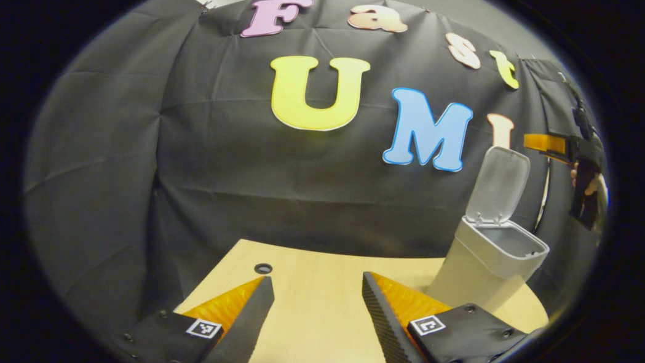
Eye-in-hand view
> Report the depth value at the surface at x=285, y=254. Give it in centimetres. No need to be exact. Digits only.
63
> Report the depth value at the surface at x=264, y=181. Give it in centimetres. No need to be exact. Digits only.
70
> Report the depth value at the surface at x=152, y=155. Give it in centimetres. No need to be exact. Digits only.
62
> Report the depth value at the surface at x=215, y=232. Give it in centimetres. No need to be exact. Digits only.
71
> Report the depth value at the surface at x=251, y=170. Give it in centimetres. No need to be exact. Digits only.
69
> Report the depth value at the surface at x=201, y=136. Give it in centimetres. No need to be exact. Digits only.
66
